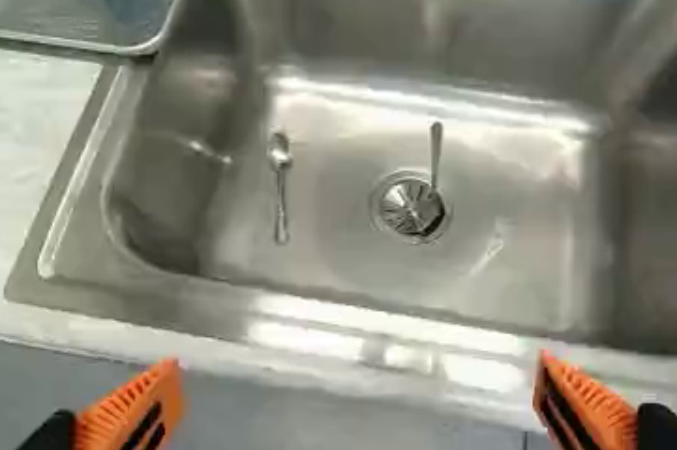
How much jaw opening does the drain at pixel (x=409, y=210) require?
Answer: 10.6 cm
